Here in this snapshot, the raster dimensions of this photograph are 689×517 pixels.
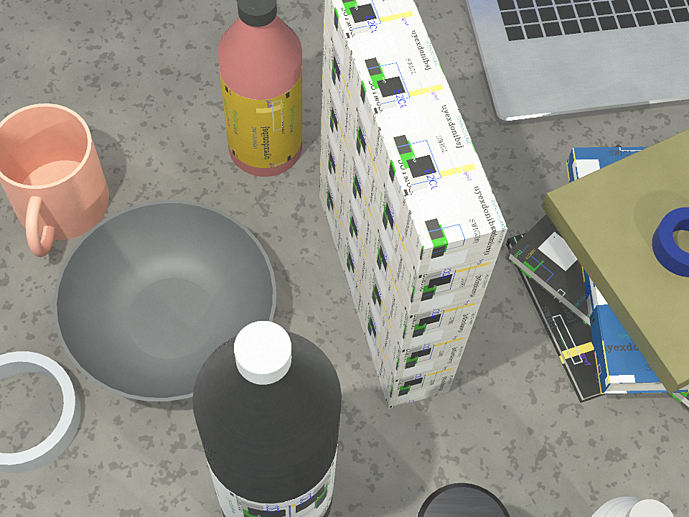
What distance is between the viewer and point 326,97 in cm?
79.6

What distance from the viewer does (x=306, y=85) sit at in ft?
3.31

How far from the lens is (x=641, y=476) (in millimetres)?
848

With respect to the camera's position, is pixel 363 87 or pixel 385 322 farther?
pixel 385 322

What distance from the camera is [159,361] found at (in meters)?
0.87

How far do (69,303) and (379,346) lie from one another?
256mm

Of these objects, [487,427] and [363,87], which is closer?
[363,87]

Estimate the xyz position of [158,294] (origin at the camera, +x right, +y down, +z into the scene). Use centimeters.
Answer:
(-15.9, 3.1, 90.1)

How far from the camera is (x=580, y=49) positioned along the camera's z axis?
3.366 ft

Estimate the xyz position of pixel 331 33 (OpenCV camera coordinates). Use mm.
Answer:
(-9, -154, 722)

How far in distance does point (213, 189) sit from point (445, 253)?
378mm

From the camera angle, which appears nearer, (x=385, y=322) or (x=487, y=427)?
(x=385, y=322)

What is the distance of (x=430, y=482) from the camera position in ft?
2.75

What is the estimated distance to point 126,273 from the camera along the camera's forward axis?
2.963ft

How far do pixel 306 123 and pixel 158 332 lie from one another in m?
0.25

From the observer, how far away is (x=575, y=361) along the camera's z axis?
878 mm

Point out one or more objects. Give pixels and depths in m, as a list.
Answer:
- bowl (159, 296): 0.900 m
- box (402, 195): 0.630 m

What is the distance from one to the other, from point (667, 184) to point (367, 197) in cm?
29.6
